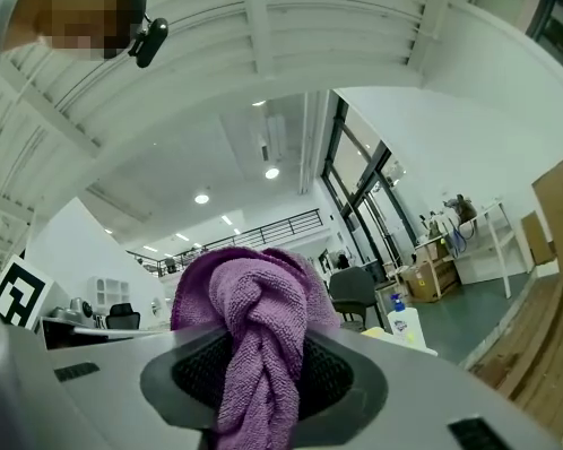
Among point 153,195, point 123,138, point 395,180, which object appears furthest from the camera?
point 153,195

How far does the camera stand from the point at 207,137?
4237 mm

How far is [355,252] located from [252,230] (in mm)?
3890

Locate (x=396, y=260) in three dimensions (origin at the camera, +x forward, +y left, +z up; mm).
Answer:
(3631, -2735, -800)

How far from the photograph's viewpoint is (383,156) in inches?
124.17

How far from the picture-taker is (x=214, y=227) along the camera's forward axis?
269.24 inches

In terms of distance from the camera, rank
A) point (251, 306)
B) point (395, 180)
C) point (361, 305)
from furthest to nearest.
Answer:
point (395, 180) > point (361, 305) > point (251, 306)

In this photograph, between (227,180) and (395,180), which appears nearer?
(395,180)

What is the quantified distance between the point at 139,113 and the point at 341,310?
223.0cm

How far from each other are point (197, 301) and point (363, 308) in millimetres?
1100

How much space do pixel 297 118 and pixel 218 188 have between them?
3536mm

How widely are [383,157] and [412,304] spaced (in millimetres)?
2770

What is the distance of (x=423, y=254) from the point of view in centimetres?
208.4

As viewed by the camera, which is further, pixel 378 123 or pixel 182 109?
pixel 378 123

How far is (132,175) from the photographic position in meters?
3.966

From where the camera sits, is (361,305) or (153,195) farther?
(153,195)

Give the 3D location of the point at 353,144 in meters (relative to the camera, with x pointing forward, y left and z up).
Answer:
(3.977, -1.802, 2.027)

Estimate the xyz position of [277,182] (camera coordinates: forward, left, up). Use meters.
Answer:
(6.821, 0.150, 1.714)

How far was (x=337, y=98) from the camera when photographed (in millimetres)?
3785

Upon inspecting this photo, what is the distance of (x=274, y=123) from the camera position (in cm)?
461.7

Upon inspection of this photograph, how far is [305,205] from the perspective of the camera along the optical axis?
7.006m

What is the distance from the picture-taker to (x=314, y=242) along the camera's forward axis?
21.206 feet

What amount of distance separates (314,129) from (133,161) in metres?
5.269
